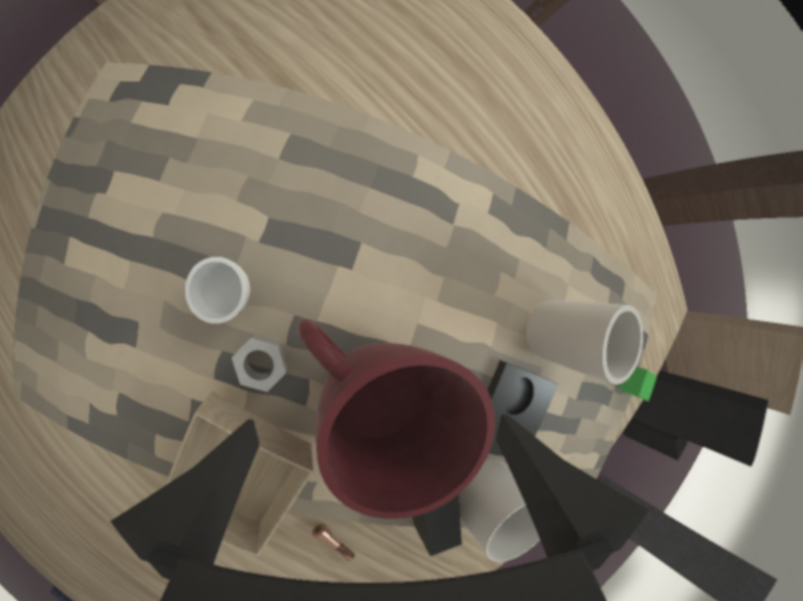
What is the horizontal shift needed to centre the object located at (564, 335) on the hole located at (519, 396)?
Around 67 millimetres.
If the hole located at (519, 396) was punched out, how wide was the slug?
Around 35 millimetres.
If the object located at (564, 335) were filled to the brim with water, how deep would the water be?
Around 85 millimetres.
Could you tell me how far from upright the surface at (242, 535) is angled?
Around 0°.
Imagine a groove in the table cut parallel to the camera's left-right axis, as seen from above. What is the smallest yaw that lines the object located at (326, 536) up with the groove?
Around 58°.
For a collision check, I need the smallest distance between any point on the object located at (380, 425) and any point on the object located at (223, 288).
Around 38 millimetres.
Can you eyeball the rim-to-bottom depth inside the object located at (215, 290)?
Around 21 millimetres.
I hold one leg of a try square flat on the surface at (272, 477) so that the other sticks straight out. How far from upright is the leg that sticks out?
Around 0°.
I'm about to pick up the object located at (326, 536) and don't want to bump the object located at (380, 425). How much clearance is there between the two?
Around 84 millimetres.
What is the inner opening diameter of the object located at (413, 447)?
Around 87 millimetres.
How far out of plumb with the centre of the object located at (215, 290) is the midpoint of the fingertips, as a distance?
Around 103 millimetres.
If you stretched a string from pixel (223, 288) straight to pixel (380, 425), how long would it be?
Around 150 millimetres.
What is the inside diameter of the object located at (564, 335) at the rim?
Around 49 millimetres.
